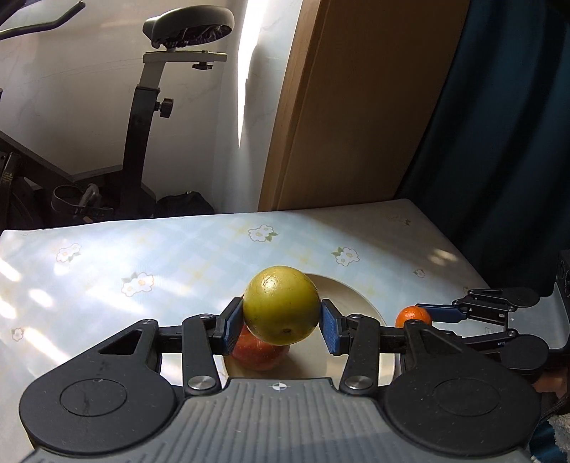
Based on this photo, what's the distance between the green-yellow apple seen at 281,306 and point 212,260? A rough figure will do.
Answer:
254 mm
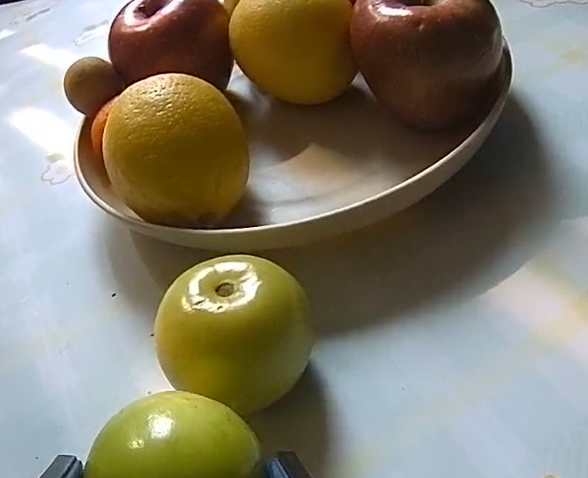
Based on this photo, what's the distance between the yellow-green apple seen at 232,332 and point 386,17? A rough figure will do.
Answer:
138 mm
